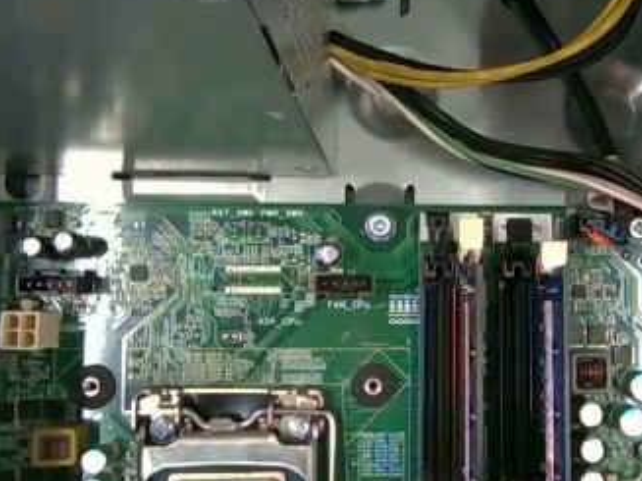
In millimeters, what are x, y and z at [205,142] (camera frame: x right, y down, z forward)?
(-26, -22, 182)

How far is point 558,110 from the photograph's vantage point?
0.733 feet

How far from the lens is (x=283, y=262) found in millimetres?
217

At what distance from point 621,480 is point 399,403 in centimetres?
6.2

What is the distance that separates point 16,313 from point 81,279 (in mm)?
18

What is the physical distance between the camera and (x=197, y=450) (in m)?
0.21

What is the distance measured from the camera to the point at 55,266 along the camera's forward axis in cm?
22.2

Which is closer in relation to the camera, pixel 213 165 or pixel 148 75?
pixel 148 75

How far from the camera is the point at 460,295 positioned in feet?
0.65

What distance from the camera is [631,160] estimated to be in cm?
22.0

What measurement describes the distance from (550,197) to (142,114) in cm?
11.6

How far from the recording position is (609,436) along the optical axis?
0.20 m

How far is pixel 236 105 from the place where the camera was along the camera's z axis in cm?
14.6

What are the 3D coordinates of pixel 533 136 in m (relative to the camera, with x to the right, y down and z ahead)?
(0.062, -0.031, 0.223)

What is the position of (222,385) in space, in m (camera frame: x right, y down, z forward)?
(-0.026, 0.039, 0.215)

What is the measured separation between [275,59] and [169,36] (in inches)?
0.65

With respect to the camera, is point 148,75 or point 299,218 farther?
point 299,218

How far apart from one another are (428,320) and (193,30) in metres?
0.12

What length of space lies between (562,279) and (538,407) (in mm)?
34

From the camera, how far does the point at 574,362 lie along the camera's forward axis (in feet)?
0.66

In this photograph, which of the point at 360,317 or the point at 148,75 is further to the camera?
the point at 360,317
